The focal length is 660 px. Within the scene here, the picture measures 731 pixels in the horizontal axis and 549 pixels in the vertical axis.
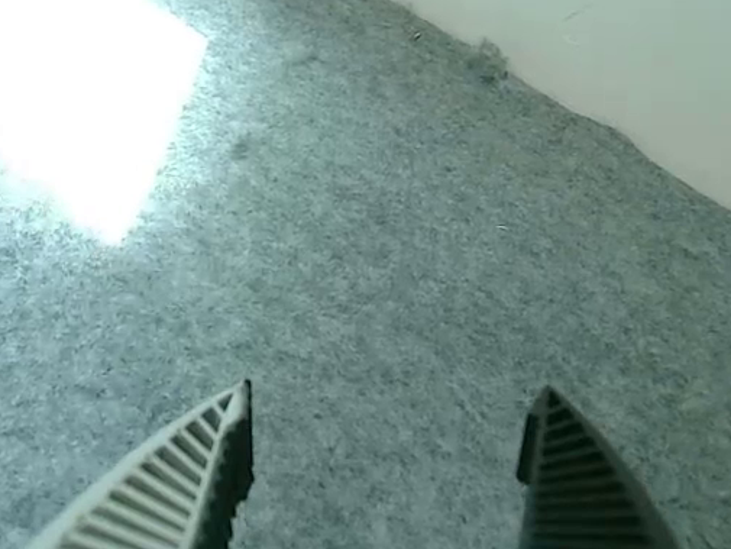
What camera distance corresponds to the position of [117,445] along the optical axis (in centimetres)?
18.3

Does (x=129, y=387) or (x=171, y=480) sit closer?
(x=171, y=480)

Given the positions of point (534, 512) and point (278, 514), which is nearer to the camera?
point (534, 512)

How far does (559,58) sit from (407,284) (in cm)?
18.0

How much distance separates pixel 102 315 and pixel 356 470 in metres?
0.093

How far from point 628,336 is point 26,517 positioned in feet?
0.737

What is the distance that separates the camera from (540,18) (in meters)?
0.353

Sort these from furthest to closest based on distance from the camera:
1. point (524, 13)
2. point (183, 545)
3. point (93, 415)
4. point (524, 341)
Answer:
point (524, 13), point (524, 341), point (93, 415), point (183, 545)

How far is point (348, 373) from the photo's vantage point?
0.220m

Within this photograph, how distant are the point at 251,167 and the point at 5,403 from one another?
11.6 centimetres

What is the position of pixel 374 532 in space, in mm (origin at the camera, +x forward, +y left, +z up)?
(199, -3, -78)

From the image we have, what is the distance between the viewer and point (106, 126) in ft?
0.755

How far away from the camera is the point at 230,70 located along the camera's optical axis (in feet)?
0.852

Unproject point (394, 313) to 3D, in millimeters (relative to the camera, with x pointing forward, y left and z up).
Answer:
(237, -10, -14)

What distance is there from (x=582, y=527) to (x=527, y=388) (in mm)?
146

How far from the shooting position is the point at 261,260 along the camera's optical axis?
8.94 inches

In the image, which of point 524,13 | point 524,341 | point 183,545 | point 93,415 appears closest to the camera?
point 183,545

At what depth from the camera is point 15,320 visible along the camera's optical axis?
0.190 meters

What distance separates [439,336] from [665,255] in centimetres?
12.6

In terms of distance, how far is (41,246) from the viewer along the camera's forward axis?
20.2 cm

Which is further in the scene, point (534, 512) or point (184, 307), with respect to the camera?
point (184, 307)

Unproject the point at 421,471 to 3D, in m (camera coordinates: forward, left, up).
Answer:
(0.214, -0.018, -0.064)

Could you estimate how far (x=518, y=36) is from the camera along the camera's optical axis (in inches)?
13.88
